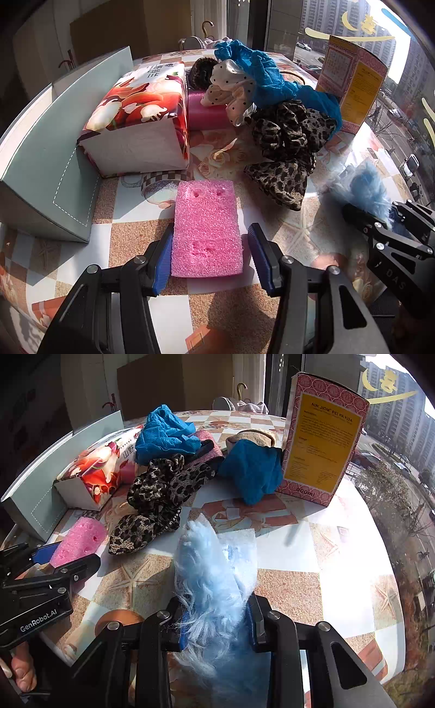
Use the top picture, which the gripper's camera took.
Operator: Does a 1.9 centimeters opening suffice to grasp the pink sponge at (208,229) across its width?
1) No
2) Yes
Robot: 1)
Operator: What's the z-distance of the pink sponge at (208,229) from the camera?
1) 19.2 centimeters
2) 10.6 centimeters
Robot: 2)
